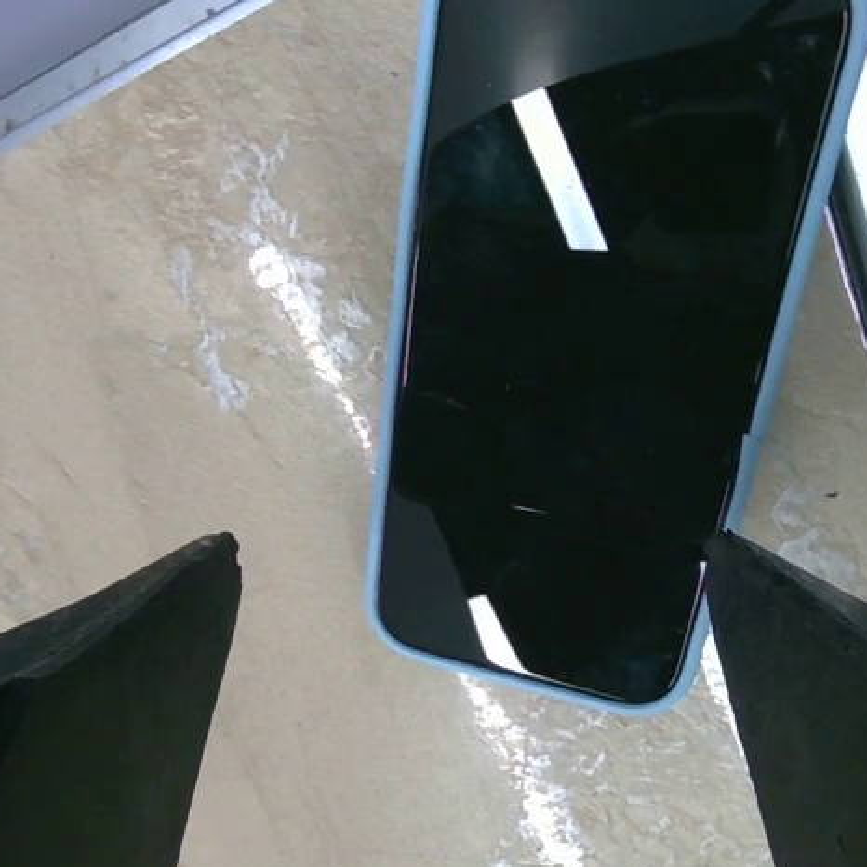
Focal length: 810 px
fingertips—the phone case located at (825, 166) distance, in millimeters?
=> 97 mm.
